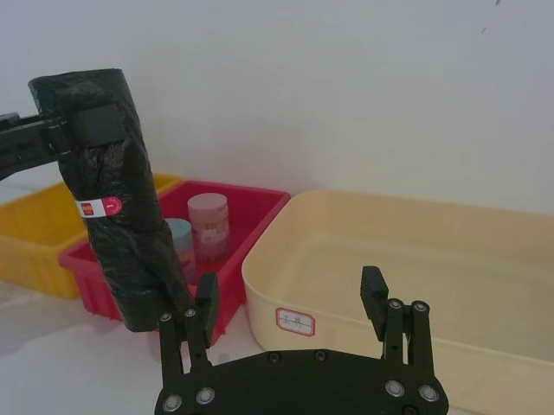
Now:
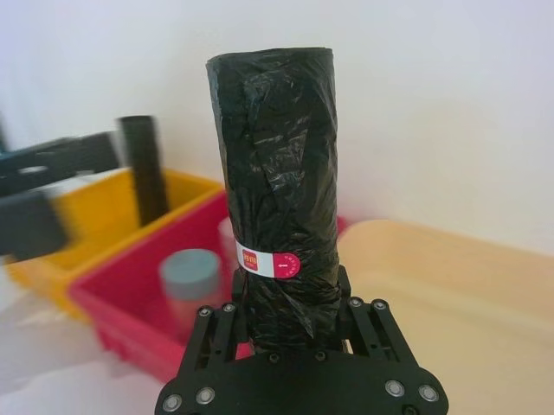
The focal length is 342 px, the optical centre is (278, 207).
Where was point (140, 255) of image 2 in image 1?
hidden
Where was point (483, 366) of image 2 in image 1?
[404, 290]
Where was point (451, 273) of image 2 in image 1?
[377, 228]
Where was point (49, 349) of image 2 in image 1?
[36, 321]
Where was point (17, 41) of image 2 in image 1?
out of view
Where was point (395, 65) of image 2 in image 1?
[319, 66]
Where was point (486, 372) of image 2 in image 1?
[407, 293]
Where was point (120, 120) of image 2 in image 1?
hidden
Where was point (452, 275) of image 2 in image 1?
[378, 230]
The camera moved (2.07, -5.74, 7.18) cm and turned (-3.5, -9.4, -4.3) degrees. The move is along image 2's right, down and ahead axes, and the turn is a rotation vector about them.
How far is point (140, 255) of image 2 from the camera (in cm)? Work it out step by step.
Match in image 1: hidden, so can't triangulate
Depth ~ 35.2 cm
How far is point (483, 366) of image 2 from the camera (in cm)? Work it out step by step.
Match in image 1: (404, 290)
Lens distortion: small
With the camera's turn undone = (404, 290) rotated by (3.5, 9.4, 4.3) degrees = (464, 286)
Parallax in y = 286 - 366 = -80 px
Pixels from centre = 286 - 207 = 79 px
Depth = (focal length * move down - pixels from centre * move ahead) / parallax = (342 * (-5.74) - 79 * 7.18) / (-80) = (-1963.08 - 567.22) / (-80) = -2530.3 / (-80) = 31.6 cm
